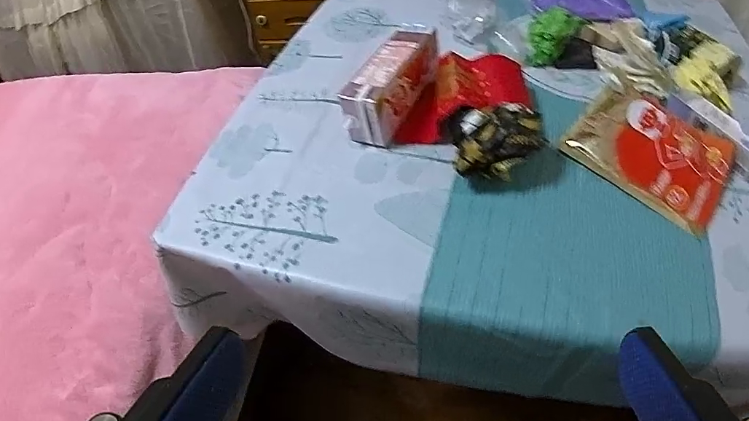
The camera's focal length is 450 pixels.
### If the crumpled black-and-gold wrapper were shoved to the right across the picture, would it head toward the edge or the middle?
the edge

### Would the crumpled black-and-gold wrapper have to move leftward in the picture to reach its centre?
yes

